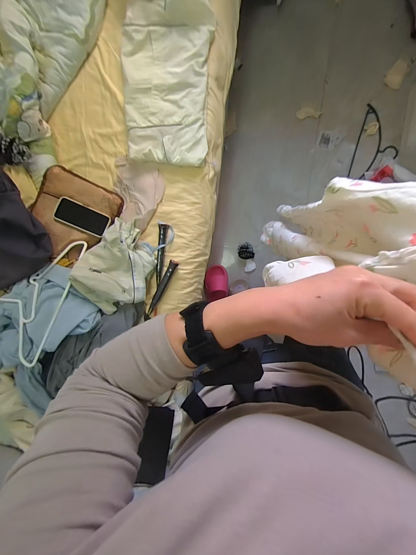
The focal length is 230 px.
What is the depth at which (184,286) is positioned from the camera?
31.74 inches

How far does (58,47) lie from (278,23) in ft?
3.456

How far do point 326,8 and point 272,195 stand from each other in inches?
35.12

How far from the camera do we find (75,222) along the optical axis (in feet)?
2.560

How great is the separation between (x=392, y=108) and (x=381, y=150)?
0.195 metres

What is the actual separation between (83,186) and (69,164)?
0.438 feet

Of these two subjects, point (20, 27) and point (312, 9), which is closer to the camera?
point (20, 27)

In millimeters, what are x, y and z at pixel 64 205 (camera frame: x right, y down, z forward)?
(-479, -241, 774)

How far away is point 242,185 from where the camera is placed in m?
1.206

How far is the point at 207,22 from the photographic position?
0.710 m

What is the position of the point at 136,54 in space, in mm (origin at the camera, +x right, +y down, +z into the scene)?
(-233, -730, 758)

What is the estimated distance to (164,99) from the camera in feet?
2.438

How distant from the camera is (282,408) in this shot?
0.861ft

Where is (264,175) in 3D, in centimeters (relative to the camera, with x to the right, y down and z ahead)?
(29.2, -52.6, 119.9)

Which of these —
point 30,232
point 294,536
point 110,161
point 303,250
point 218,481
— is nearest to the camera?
point 294,536

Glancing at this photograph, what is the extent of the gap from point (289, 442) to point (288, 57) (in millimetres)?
1582

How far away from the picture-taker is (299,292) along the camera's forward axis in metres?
0.197

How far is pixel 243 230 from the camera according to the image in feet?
3.961

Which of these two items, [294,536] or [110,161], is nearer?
[294,536]

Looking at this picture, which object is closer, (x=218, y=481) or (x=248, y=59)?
(x=218, y=481)

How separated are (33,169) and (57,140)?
5.53 inches

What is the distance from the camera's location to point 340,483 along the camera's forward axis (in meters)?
0.159

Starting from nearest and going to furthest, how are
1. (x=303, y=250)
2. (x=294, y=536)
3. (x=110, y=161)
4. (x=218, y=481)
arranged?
(x=294, y=536)
(x=218, y=481)
(x=303, y=250)
(x=110, y=161)
